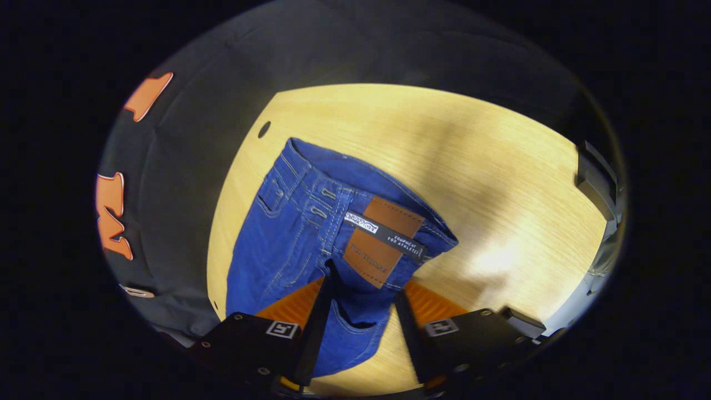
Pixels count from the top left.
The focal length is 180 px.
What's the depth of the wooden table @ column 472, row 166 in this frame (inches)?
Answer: Depth: 5 in.
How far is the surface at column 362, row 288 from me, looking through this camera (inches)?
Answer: Roughly 5 in.
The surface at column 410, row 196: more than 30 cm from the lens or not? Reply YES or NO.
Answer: NO
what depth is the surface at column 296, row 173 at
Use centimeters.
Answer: The camera is 23 cm from the surface at column 296, row 173.
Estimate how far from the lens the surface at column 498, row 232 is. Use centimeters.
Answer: That's 11 cm.
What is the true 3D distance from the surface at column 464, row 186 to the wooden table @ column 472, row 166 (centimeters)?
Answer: approx 2 cm
